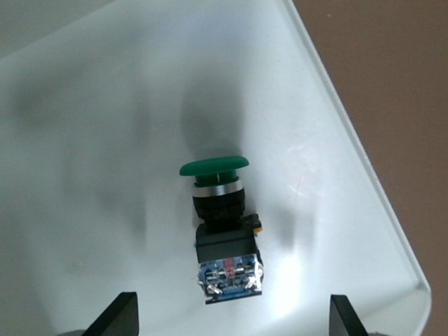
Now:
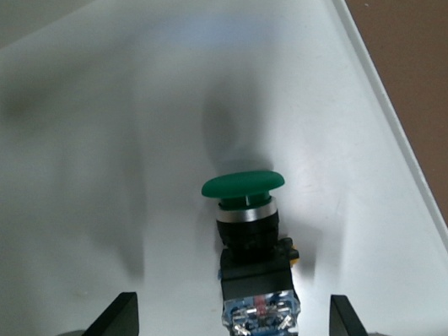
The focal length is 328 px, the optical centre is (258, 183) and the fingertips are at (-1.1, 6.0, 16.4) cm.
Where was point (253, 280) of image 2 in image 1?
[223, 245]
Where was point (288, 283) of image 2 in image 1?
[252, 248]
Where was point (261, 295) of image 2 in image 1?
[229, 259]
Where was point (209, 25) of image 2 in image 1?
[188, 35]
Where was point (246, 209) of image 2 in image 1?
[217, 185]
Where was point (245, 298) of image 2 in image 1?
[217, 261]
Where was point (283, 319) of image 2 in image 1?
[249, 279]
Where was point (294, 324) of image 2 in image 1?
[259, 284]
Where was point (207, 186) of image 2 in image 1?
[184, 168]
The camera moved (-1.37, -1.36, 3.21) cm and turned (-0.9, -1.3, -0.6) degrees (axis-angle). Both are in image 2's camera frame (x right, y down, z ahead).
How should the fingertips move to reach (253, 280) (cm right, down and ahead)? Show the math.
Same point in image 1: (223, 245)
Lens distortion: small
Without the rotation = (223, 245) rotated by (0.9, 1.3, 0.6) degrees = (230, 239)
Shift in y = 239 − 280 = -41 px
Pixels from centre = 239 − 183 = 56 px
Depth = (focal length × move down − pixels from centre × move ahead) ÷ shift = (328 × (-1.36) − 56 × 3.21) ÷ (-41) = (-446.08 − 179.76) ÷ (-41) = -625.84 ÷ (-41) = 15.3 cm
Right of the camera = (x − centre x) × depth ÷ focal length = (253 − 258) × 15.3 ÷ 328 = -0.2 cm
Down from the camera = (y − centre y) × depth ÷ focal length = (280 − 183) × 15.3 ÷ 328 = 4.5 cm
From the fingertips = (right, down, depth) − fingertips = (-0.2, 4.5, 15.3) − (-1.1, 6.0, 16.4) = (0.9, -1.5, -1.1) cm
If I closed now, would that point be between the fingertips? maybe
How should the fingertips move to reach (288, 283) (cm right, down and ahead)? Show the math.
Same point in image 1: (252, 248)
Lens distortion: small
Without the rotation = (252, 248) rotated by (0.9, 1.3, 0.6) degrees = (259, 243)
Shift in y = 243 − 283 = -40 px
Pixels from centre = 243 − 183 = 60 px
Depth = (focal length × move down − pixels from centre × move ahead) ÷ shift = (328 × (-1.36) − 60 × 3.21) ÷ (-40) = (-446.08 − 192.6) ÷ (-40) = -638.68 ÷ (-40) = 16.0 cm
Right of the camera = (x − centre x) × depth ÷ focal length = (288 − 258) × 16.0 ÷ 328 = 1.5 cm
Down from the camera = (y − centre y) × depth ÷ focal length = (283 − 183) × 16.0 ÷ 328 = 4.9 cm
From the fingertips = (right, down, depth) − fingertips = (1.5, 4.9, 16.0) − (-1.1, 6.0, 16.4) = (2.6, -1.1, -0.4) cm
If I closed now, would that point be between the fingertips? maybe
